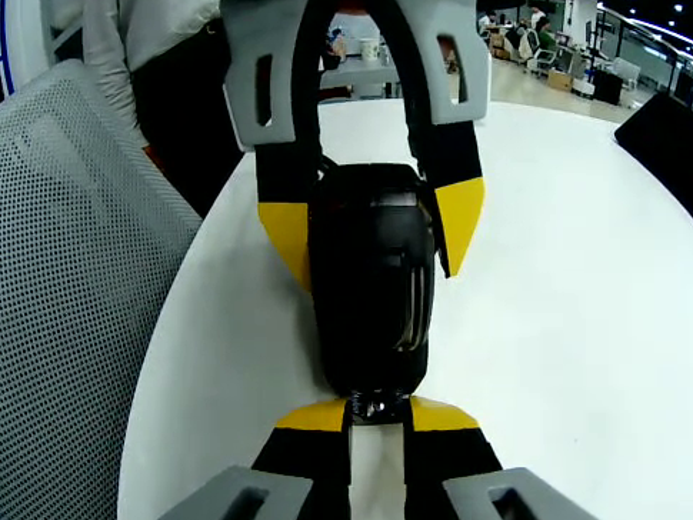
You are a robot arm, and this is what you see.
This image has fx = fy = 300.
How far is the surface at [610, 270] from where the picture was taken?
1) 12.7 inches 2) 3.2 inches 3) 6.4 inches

3) 6.4 inches

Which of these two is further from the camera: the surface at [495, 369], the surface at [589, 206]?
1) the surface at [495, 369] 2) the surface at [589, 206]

2) the surface at [589, 206]

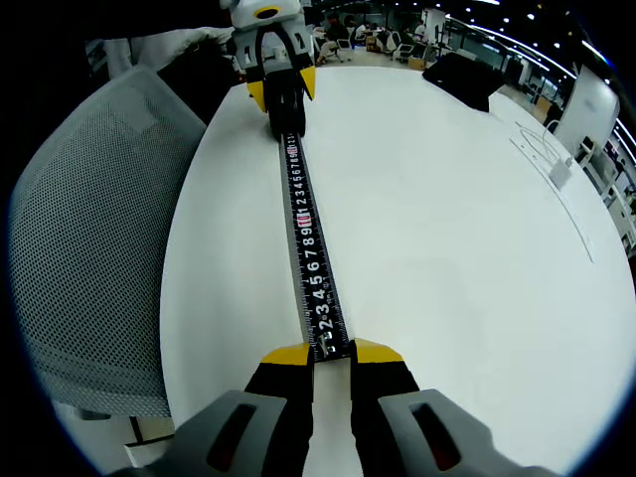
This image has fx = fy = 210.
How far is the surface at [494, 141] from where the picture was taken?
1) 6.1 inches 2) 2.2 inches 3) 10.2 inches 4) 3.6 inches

3) 10.2 inches

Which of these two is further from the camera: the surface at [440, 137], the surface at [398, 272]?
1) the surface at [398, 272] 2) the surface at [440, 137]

2) the surface at [440, 137]

